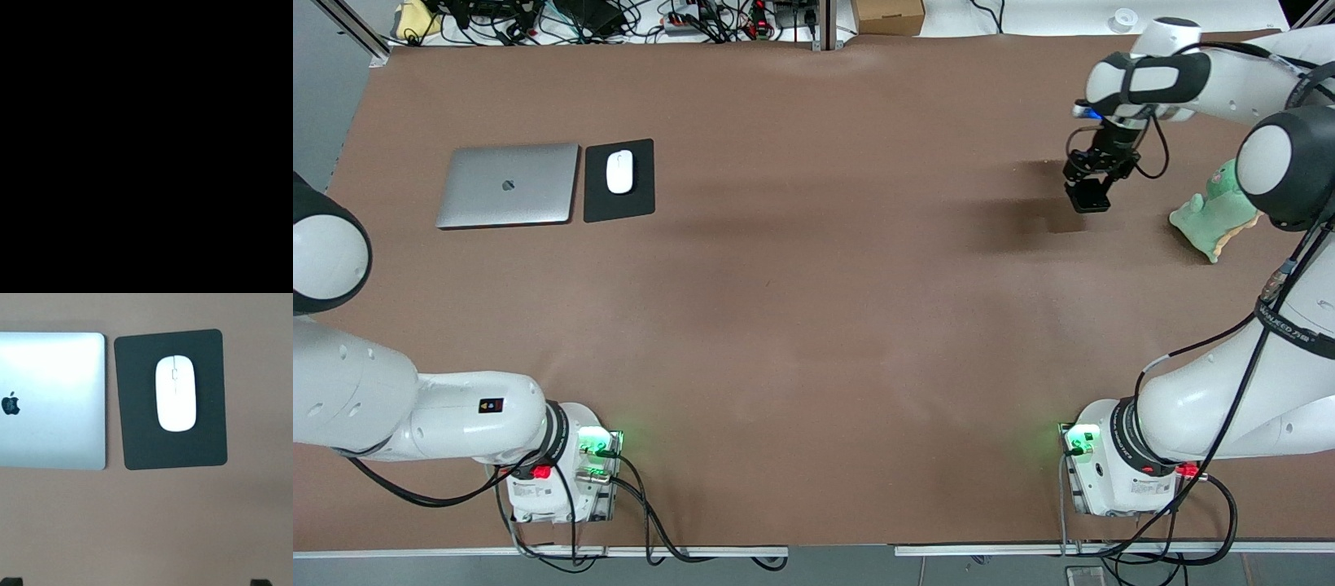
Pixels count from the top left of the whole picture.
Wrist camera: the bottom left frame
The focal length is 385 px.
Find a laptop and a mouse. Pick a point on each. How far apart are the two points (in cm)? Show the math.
Laptop: pixel (15, 401), depth ≈ 60.2 cm
Mouse: pixel (176, 393), depth ≈ 57.8 cm
Offset across the image ≈ 25.3 cm
Depth offset = 60.2 − 57.8 = 2.4 cm
Total distance = √(offset across the image² + depth offset²) = √(25.3² + 2.4²) = 25.4 cm
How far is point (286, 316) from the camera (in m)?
0.561
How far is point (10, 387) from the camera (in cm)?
59.8
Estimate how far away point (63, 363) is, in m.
0.585
